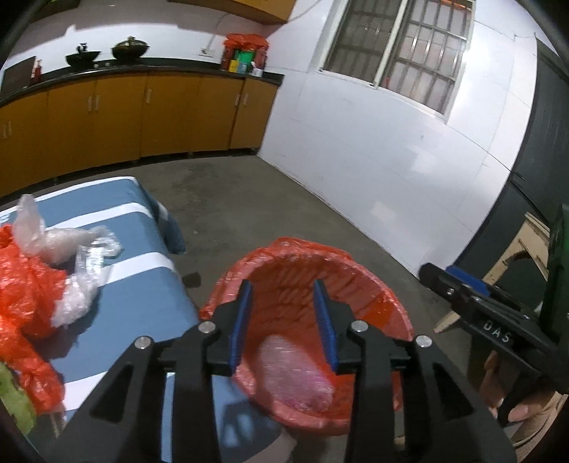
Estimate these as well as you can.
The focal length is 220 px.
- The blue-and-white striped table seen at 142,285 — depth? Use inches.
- 8.3 in
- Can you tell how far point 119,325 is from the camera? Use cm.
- 16.3 cm
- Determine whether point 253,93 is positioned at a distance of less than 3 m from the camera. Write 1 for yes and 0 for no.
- 1
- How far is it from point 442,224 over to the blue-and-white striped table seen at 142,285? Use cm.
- 140.2 cm
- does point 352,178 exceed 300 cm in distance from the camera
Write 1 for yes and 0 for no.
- 0
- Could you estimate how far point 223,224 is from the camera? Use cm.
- 114.1 cm
